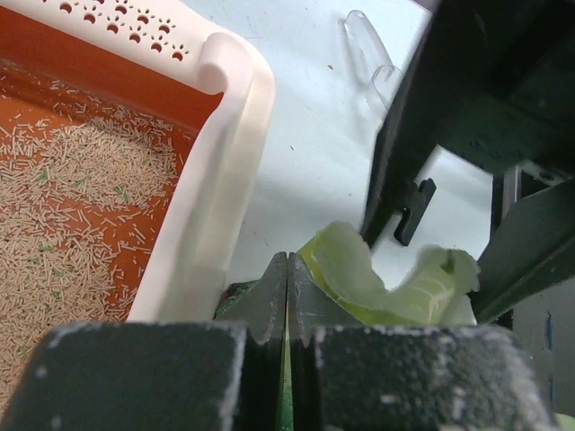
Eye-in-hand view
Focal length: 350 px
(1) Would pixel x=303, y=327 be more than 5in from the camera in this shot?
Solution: no
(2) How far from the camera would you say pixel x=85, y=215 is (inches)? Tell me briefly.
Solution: From the lens, pixel x=85, y=215 is about 11.9in away.
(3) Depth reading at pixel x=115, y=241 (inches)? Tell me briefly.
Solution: Pixel x=115, y=241 sits 11.9in from the camera.
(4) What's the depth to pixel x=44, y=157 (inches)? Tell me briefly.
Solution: The distance from the camera to pixel x=44, y=157 is 12.0in.
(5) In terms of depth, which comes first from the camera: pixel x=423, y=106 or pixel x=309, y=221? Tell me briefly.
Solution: Pixel x=423, y=106 and pixel x=309, y=221 differ in depth, and the closer of them is pixel x=423, y=106.
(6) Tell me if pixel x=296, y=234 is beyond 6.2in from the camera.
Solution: yes
